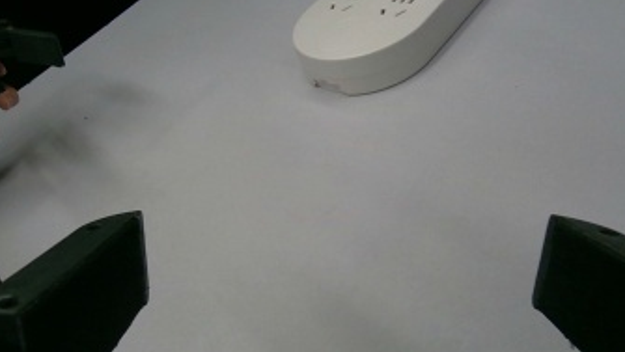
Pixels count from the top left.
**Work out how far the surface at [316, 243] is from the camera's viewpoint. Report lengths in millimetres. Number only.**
210

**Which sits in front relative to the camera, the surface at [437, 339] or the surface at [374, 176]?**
surface at [437, 339]

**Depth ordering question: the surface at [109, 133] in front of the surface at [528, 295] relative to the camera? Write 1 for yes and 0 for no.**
0

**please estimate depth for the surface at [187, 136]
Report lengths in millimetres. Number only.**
310

